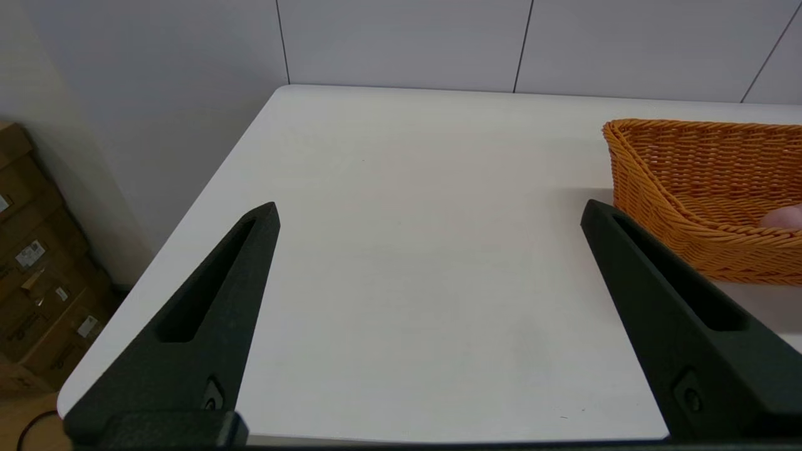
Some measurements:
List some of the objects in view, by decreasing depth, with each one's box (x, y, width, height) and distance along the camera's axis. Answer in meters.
- brown cardboard box: [0, 208, 88, 91], 0.934 m
- brown cardboard box: [0, 287, 109, 108], 0.933 m
- brown cardboard box: [0, 257, 110, 104], 0.870 m
- brown cardboard box: [0, 155, 48, 67], 0.834 m
- brown cardboard box: [0, 184, 63, 72], 0.832 m
- brown wicker basket: [603, 119, 199, 166], 0.477 m

